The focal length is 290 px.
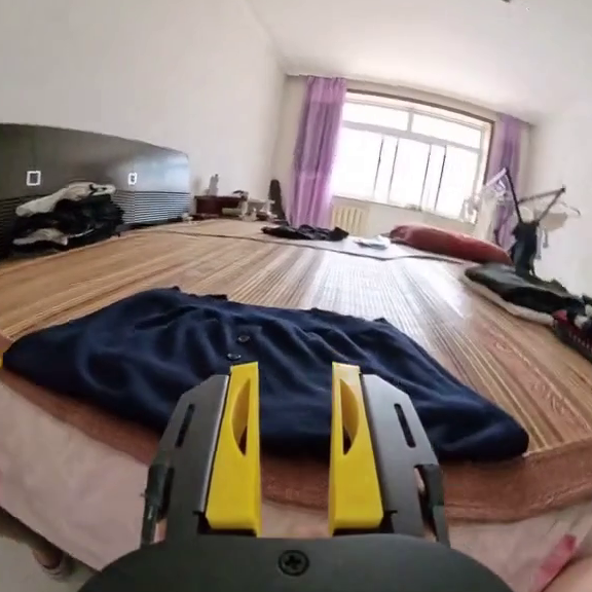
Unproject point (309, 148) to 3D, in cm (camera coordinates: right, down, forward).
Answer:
(24.0, -264.1, 490.9)

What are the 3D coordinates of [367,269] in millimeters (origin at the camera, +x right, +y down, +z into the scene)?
(270, -103, 1087)

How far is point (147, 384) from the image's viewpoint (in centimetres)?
29.1

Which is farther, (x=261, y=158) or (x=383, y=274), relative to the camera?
(x=261, y=158)

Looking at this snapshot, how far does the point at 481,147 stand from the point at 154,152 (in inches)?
216.05

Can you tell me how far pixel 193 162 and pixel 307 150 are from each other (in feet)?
8.975

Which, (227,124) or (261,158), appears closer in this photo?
(227,124)

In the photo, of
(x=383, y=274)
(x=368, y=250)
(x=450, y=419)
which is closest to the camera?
(x=450, y=419)

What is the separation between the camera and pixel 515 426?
0.803 ft

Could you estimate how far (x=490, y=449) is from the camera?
23.5 centimetres

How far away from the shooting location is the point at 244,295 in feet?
2.190

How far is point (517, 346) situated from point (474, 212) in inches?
186.15

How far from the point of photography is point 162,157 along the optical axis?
227.4 centimetres

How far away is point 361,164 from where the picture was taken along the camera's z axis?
5.077 m

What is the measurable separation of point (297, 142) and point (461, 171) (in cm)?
307.2

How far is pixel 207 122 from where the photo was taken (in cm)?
286.2

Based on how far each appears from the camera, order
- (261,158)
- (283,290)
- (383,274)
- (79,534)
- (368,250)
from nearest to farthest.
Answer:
(79,534) → (283,290) → (383,274) → (368,250) → (261,158)

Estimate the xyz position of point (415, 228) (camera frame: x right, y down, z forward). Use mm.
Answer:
(801, -468, 1859)

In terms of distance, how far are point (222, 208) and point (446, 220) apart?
4047 millimetres

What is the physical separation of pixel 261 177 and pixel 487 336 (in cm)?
476.1

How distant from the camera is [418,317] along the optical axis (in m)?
0.647

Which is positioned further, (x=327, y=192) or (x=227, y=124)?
(x=327, y=192)

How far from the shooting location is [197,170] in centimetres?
291.7
